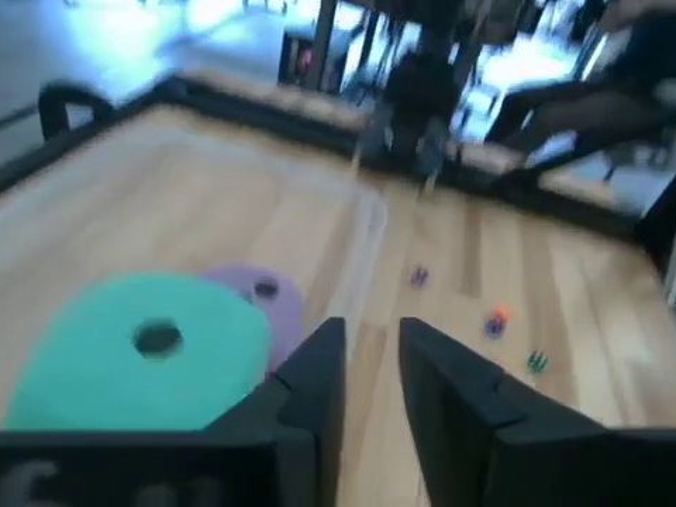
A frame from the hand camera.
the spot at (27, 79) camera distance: 2503 mm
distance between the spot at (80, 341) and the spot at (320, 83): 1836 mm
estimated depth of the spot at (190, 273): 424 mm
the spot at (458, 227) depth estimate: 580 mm
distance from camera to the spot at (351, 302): 439 mm
